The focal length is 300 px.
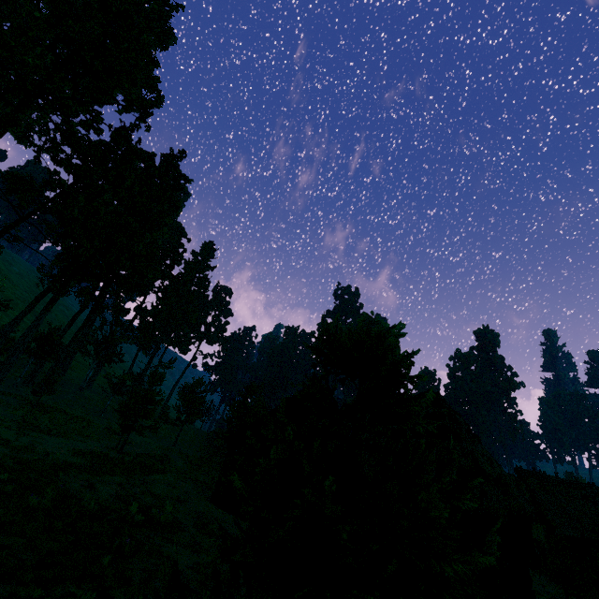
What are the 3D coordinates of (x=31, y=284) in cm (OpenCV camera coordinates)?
(-6620, -358, 7394)

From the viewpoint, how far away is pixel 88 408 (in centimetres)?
3462

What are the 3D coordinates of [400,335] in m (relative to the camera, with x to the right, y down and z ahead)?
(0.73, 0.26, 2.17)

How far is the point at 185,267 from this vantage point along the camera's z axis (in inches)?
2265

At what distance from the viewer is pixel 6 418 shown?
2100 centimetres

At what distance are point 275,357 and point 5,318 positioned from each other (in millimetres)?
53468

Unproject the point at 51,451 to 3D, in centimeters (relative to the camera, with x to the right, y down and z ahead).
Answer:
(-1062, 650, 1280)

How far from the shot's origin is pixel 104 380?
5653 cm

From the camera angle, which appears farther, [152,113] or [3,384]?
[3,384]

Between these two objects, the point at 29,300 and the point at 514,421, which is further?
the point at 514,421

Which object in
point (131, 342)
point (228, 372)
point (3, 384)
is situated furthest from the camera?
point (228, 372)

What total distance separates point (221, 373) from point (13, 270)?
56560 millimetres

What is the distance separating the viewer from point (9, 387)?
103ft

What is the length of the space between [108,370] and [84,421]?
41460mm

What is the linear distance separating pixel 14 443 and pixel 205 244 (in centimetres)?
5229

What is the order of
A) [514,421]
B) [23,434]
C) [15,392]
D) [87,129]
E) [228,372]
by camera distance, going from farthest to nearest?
1. [514,421]
2. [228,372]
3. [15,392]
4. [87,129]
5. [23,434]

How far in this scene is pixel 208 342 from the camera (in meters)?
63.6

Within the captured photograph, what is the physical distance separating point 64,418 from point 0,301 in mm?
17102

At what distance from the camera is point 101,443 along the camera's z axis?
84.7 ft

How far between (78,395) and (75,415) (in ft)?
28.0

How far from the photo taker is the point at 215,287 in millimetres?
71812

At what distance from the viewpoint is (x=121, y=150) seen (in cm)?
2764

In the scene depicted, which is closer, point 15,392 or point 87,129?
point 87,129
